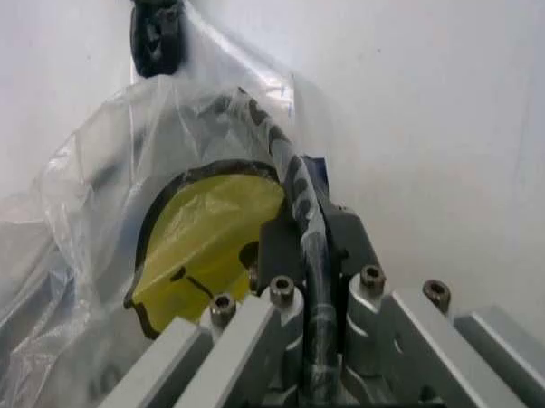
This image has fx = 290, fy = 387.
Operator: Estimate depth: pixel (x=186, y=136). Report lengths in millimetres. A rough figure will do.
Robot: Approximately 152 millimeters.
Operator: how far away is pixel (x=422, y=29) from the camera in this shot
Report lengths in millimetres. A rough figure will do.
Robot: Approximately 306 millimeters.
Operator: which one is more distant pixel (x=160, y=254) or pixel (x=187, y=34)
Robot: Pixel (x=187, y=34).
Operator: Find the depth of pixel (x=510, y=86). Report lengths in millimetres. A rough figure will do.
Robot: Approximately 306 millimeters.
